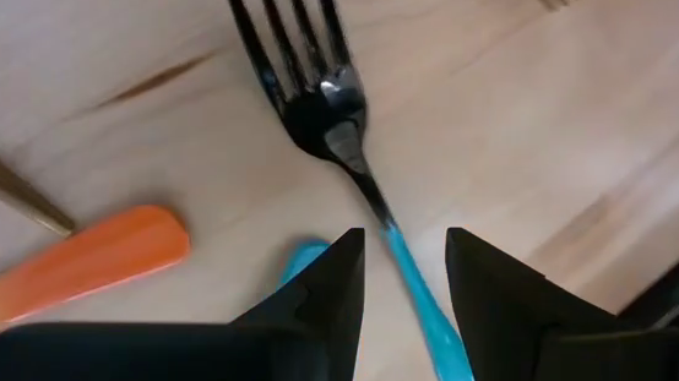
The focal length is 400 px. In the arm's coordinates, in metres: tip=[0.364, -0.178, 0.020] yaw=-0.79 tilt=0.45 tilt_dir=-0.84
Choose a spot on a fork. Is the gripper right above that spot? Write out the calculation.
Fork: pixel (321, 113)
Going straight down, the gripper lands at: (365, 207)
Error right in the picture ≈ -0.014 m
Error up in the picture ≈ 0.033 m
Picture right, in the arm's axes = (cos(yaw), sin(yaw)) = (cos(-0.79), sin(-0.79)) = (0.704, -0.710)
Picture up, in the arm's axes = (-sin(yaw), cos(yaw)) = (0.710, 0.704)
Move = error right × picture right + error up × picture up = -0.014 × (0.704, -0.710) + 0.033 × (0.710, 0.704) = (0.014, 0.033) m
New position = tip + move = (0.364, -0.178) + (0.014, 0.033) = (0.378, -0.145) m
Length of the move = √(0.014² + 0.033²) = 0.036 m
Lined up (within 0.02 m)? 0.036 ≥ 0.02, so no
